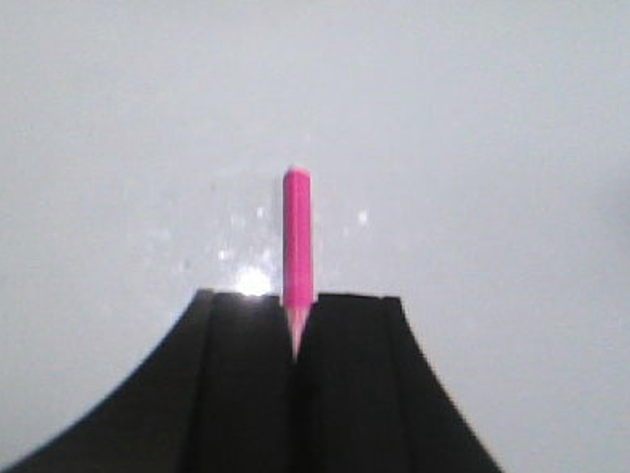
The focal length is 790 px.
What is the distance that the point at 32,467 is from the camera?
75 millimetres

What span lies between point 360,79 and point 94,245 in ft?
0.652

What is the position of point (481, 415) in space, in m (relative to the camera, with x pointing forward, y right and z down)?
(0.376, 0.077, 0.082)

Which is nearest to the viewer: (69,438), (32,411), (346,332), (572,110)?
(69,438)

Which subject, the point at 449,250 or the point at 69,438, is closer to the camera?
the point at 69,438

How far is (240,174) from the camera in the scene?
45.8cm

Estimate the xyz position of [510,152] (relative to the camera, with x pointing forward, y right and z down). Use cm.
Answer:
(46.9, 11.6, -5.0)

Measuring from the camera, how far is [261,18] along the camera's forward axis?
0.541 m

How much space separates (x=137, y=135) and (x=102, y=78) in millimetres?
60

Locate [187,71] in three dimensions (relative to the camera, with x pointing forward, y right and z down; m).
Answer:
(0.509, -0.084, -0.108)

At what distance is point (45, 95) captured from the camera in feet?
1.629

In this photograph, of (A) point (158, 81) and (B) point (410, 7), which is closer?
(A) point (158, 81)

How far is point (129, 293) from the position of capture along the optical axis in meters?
0.412

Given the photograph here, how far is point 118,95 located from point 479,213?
0.777ft

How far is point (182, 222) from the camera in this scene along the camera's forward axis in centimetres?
43.8

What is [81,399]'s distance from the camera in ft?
1.239

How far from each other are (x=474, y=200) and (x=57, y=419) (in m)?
0.246

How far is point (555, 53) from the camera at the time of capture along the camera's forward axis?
0.518 m

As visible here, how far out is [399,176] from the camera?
45.8 cm

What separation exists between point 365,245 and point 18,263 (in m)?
0.187

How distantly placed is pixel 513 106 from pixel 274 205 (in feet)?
0.546

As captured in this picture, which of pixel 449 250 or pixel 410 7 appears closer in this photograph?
pixel 449 250

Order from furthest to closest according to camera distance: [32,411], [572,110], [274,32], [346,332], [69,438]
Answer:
[274,32] > [572,110] > [32,411] > [346,332] > [69,438]
